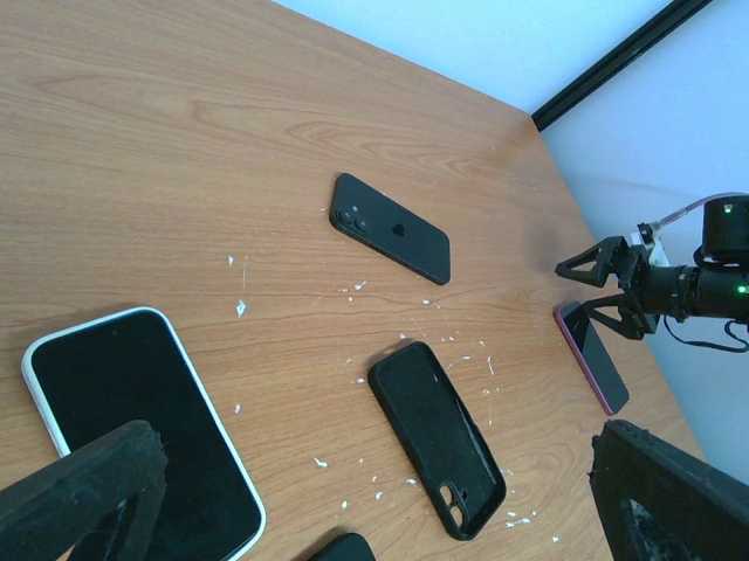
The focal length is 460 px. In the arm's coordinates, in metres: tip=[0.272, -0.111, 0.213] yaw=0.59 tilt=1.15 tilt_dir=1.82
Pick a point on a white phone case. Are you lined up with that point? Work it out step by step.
White phone case: pixel (27, 368)
Going straight down, the gripper lands at: (138, 534)
Gap right in the picture ≈ -0.074 m
Gap up in the picture ≈ 0.067 m
Picture right, in the arm's axes = (cos(yaw), sin(yaw)) = (cos(0.59), sin(0.59)) = (0.831, 0.556)
Picture up, in the arm's axes = (-sin(yaw), cos(yaw)) = (-0.556, 0.831)
Move = gap right · picture right + gap up · picture up = -0.074 · (0.831, 0.556) + 0.067 · (-0.556, 0.831) = (-0.099, 0.015) m
New position = tip + move = (0.272, -0.111) + (-0.099, 0.015) = (0.173, -0.096) m
Length of the move = √((-0.099)² + 0.015²) = 0.100 m
Lined up (within 0.02 m)? 0.100 ≥ 0.02, so no
